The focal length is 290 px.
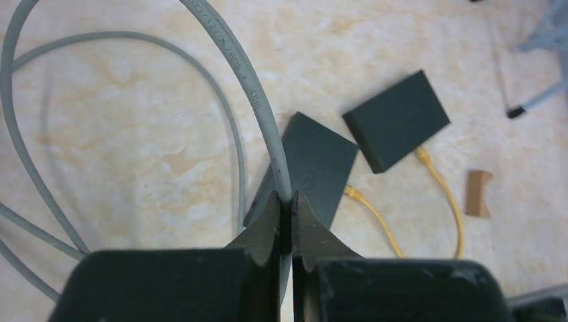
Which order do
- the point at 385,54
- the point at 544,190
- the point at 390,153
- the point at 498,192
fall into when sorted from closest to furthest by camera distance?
the point at 390,153, the point at 385,54, the point at 498,192, the point at 544,190

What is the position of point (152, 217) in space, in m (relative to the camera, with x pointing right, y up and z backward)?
(-0.152, -0.063, -0.321)

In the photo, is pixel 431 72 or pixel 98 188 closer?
pixel 98 188

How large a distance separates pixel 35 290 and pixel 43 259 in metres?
0.03

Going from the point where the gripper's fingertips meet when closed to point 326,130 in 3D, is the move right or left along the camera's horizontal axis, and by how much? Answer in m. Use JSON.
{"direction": "right", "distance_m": 0.050}

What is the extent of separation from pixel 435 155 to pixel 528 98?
286 millimetres

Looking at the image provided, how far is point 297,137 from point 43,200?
27.9cm

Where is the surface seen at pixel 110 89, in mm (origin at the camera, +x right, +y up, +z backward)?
(-201, 81, -325)

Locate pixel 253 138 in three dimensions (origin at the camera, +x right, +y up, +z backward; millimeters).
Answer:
(-45, 29, -373)

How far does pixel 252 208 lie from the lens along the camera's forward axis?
0.34 m

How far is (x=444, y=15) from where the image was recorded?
1.725ft

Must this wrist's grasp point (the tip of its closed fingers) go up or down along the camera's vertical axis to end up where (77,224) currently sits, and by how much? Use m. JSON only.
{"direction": "down", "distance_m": 0.046}

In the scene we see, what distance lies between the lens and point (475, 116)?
51.6 centimetres

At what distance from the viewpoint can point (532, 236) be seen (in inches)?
20.53

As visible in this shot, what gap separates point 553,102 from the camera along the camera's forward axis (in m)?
0.60

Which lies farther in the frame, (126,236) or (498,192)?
(498,192)

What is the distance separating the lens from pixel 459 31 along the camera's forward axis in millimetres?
532

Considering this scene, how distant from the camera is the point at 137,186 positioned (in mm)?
321

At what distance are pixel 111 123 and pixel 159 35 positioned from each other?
0.12 m

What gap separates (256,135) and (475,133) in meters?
0.40

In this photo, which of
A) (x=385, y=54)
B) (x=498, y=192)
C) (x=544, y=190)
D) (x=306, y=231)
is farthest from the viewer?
(x=544, y=190)

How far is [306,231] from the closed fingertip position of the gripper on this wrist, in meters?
0.06

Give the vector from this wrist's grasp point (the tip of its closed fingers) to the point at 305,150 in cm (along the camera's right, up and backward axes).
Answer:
(2.2, 3.3, -21.9)

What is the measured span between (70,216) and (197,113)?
0.17 m

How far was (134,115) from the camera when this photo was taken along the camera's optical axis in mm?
329

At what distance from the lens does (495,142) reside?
524 millimetres
